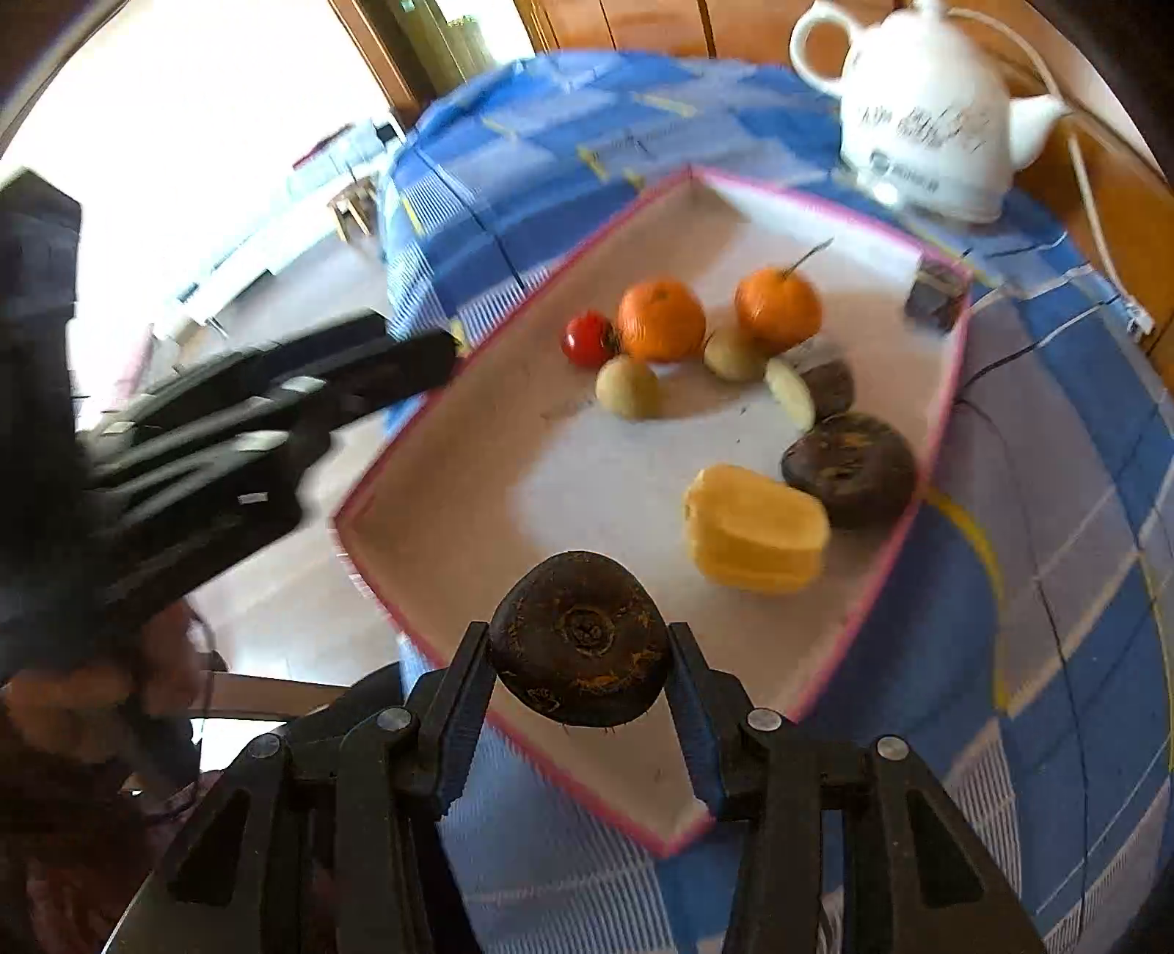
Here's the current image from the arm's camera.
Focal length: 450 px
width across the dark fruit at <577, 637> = 1.7 in
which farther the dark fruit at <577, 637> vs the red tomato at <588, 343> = the red tomato
